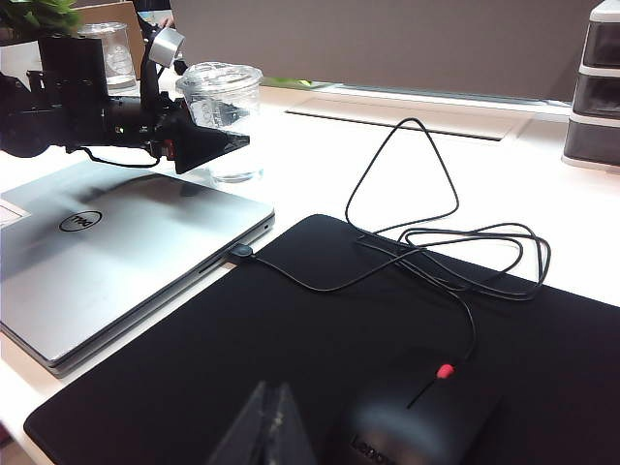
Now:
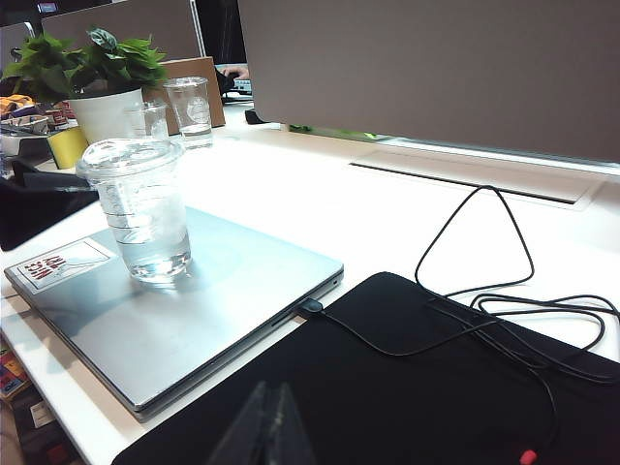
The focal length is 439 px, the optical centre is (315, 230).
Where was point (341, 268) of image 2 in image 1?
[272, 212]
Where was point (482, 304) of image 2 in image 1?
[409, 238]
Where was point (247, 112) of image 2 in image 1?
[176, 63]
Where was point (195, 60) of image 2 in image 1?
[113, 5]
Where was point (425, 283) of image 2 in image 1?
[355, 222]
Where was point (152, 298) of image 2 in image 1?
[68, 254]
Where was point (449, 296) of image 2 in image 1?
[379, 233]
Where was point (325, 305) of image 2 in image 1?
[255, 250]
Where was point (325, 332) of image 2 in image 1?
[254, 275]
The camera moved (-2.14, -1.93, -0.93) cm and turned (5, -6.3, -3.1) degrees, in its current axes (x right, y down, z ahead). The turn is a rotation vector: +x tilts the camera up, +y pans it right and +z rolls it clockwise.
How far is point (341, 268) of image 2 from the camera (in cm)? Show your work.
Match in image 1: (272, 212)
Lens distortion: small
Corrected for the turn = (272, 212) rotated by (-5, 6.3, 3.1) degrees = (320, 249)
Disparity in x = 320 − 341 = -21 px
Pixels from centre = 320 − 315 = 5 px
Depth = (focal length × move right − pixels from centre × move ahead) ÷ disparity = (439 × (-2.14) − 5 × (-0.93)) ÷ (-21) = (-939.46 − (-4.65)) ÷ (-21) = -934.81 ÷ (-21) = 44.5 cm
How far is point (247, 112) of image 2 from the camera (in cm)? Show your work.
Match in image 1: (176, 63)
Lens distortion: small
Corrected for the turn = (176, 63) rotated by (-5, 6.3, 3.1) degrees = (238, 104)
Disparity in x = 238 − 247 = -9 px, too small to triangulate
Depth ≈ 119.2 cm
